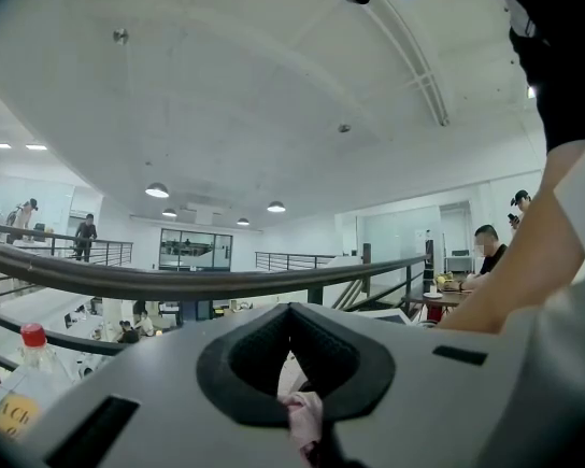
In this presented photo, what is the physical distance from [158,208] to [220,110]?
511.5 centimetres

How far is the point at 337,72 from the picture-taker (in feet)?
5.56

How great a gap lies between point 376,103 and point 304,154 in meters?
2.08

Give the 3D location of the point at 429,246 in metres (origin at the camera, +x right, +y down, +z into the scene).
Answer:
(2.508, 0.283, 2.516)

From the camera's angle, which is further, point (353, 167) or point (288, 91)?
point (353, 167)

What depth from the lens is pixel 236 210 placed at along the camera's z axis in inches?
260.00

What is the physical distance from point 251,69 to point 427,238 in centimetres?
412.7

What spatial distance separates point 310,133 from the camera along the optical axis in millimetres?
3145

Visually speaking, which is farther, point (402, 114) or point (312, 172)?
point (312, 172)

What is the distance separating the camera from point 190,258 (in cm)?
592.0

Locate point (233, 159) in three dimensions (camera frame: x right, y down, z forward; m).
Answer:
(-1.587, -2.007, 3.963)

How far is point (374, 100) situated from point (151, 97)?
3.92 meters

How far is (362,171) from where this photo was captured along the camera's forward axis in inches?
137.91

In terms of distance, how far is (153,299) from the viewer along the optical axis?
0.32 meters

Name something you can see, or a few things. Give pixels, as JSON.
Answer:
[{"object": "pink cloth", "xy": [302, 416]}]

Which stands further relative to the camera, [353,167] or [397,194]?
[353,167]

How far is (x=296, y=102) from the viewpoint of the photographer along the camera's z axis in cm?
233.5

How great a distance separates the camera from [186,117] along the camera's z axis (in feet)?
7.70
